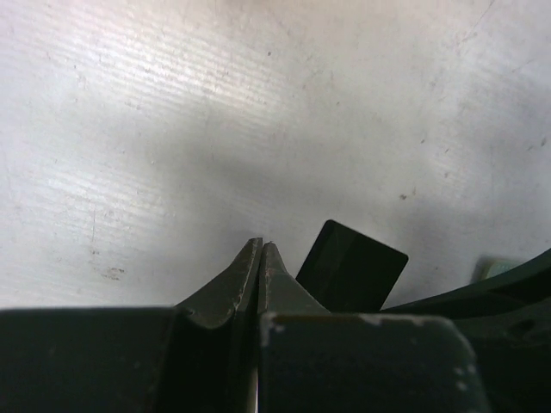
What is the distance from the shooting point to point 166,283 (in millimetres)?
155

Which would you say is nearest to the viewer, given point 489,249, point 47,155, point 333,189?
point 47,155

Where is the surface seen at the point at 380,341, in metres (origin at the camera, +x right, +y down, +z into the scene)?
(0.010, 0.012, 0.032)

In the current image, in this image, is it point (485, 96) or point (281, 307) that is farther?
point (485, 96)

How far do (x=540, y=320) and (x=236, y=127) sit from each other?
0.419ft

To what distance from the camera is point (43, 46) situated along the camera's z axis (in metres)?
0.12

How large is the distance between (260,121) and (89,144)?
0.229ft

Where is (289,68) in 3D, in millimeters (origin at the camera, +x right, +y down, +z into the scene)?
(7, -60, 143)

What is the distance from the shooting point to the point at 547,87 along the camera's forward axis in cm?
17.2

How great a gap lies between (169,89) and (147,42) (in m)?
0.02

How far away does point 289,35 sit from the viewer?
0.14 metres

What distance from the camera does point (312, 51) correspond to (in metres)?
0.14

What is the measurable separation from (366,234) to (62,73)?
14.9 centimetres

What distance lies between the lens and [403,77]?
0.507 ft

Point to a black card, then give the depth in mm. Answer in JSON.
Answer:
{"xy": [353, 267], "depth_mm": 174}

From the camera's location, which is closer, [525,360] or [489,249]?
[525,360]

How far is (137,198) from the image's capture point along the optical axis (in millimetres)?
144

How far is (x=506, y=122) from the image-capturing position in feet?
0.56
